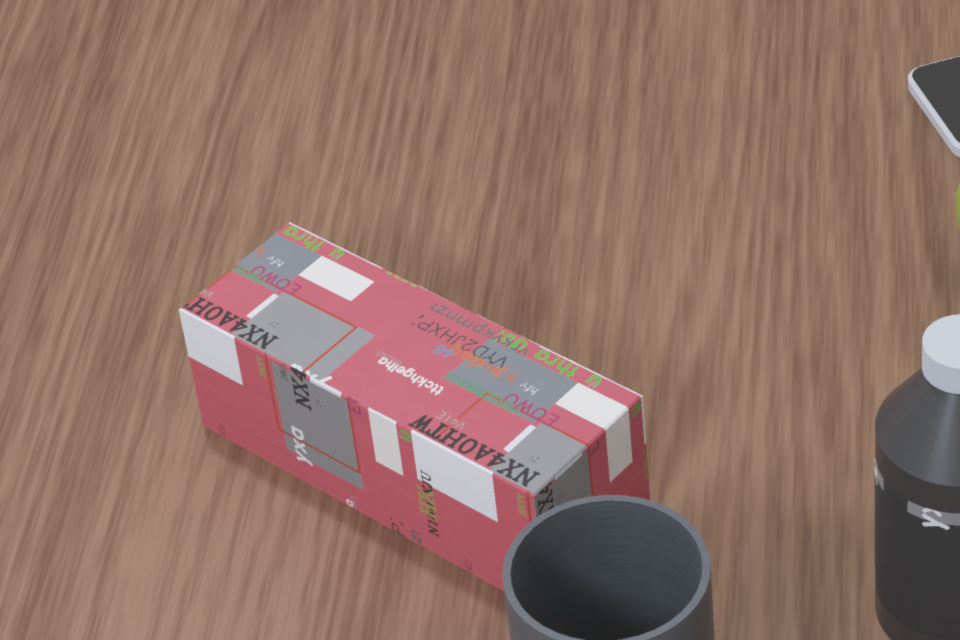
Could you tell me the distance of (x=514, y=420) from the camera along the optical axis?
3.946ft

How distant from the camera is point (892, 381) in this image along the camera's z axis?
1.302 m

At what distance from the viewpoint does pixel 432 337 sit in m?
1.245

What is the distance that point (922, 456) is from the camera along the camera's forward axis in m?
1.115

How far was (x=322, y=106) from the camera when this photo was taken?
1.487 m

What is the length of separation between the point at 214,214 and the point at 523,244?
0.154 metres

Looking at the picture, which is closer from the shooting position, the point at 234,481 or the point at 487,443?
the point at 487,443

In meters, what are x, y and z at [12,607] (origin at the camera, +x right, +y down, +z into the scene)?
(-0.196, 0.121, 1.247)

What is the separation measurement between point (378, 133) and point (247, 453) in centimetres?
22.8

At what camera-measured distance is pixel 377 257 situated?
139.6cm

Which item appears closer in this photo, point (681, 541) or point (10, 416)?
point (681, 541)

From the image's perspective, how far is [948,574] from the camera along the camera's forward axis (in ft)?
3.751

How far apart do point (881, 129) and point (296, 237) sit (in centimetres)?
31.0

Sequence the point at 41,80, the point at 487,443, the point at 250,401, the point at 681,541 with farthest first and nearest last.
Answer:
the point at 41,80
the point at 250,401
the point at 487,443
the point at 681,541

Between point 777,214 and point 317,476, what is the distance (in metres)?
0.267

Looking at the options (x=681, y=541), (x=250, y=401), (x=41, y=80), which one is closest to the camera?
(x=681, y=541)

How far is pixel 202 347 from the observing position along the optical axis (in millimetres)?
1279

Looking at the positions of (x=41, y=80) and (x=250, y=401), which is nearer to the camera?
(x=250, y=401)

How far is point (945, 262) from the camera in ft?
4.454

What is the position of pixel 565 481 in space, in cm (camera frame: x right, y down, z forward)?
(3.4, 6.5, 118.5)

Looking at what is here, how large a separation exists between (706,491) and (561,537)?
156 mm

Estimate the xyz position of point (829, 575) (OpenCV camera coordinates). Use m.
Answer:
(0.144, 0.105, 1.219)

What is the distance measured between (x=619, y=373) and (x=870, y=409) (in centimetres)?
11.3
